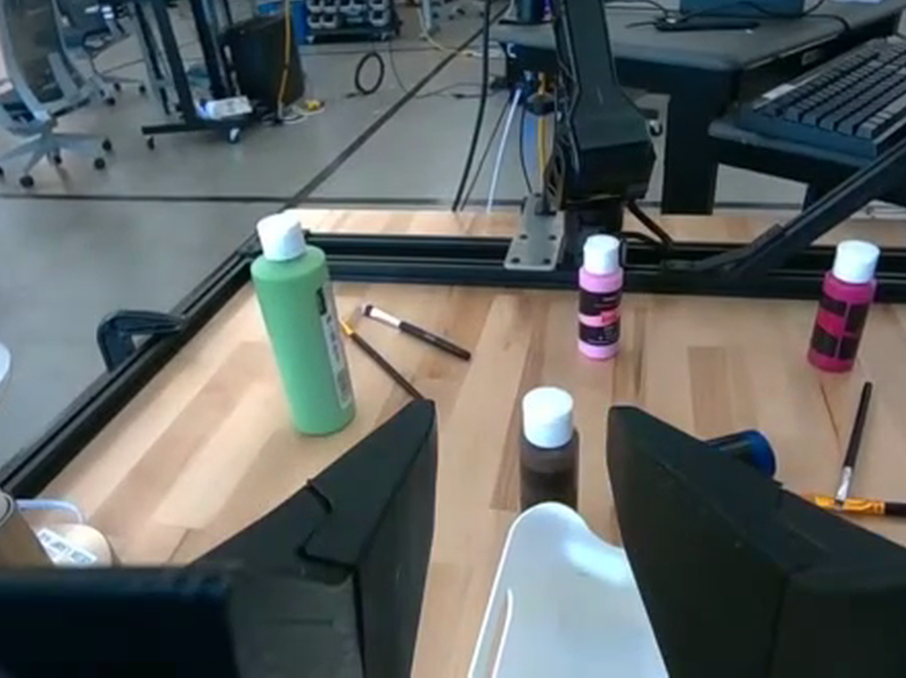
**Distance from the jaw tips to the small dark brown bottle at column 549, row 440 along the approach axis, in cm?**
21.3 cm.

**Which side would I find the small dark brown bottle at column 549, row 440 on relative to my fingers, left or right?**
Right.

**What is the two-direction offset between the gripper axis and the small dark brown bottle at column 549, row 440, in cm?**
Right 3.5 cm; down 12.8 cm.

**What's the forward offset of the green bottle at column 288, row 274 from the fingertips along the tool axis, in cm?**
31.2 cm.

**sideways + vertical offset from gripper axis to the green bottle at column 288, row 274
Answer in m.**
Left 0.122 m; down 0.066 m.

